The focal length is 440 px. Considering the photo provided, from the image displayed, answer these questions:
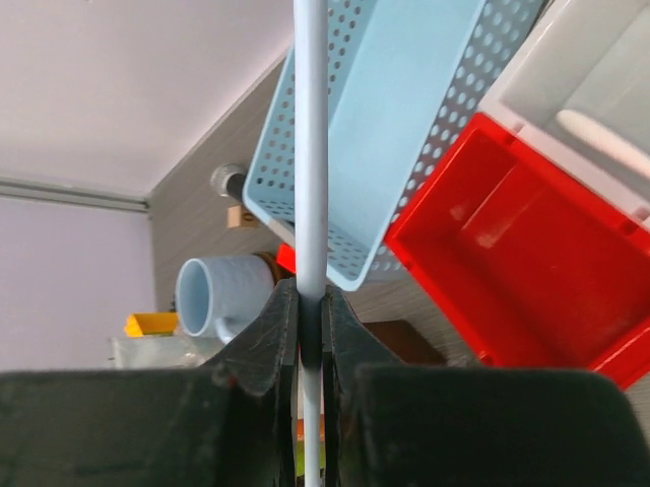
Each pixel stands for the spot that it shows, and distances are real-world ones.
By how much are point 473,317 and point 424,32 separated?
28.8 cm

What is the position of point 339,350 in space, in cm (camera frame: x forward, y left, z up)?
(8.8, -0.3, -2.1)

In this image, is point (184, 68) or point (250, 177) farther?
point (184, 68)

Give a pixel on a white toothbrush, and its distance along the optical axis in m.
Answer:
(311, 152), 0.106 m

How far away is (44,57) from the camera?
0.569m

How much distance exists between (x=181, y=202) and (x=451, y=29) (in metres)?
0.572

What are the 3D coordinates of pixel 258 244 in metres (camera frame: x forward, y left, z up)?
(0.615, 0.093, -0.001)

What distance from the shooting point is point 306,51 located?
9.9 centimetres

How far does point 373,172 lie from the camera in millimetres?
468

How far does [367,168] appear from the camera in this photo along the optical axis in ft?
1.558

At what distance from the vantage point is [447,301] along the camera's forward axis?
308mm

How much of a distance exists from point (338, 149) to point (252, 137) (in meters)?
0.193

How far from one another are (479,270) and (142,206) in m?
0.829

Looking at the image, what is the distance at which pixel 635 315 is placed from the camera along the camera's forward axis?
0.950 ft

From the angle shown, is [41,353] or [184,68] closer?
[184,68]

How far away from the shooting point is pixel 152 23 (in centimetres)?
54.8

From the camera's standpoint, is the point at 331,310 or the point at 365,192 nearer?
the point at 331,310

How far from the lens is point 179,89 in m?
0.666
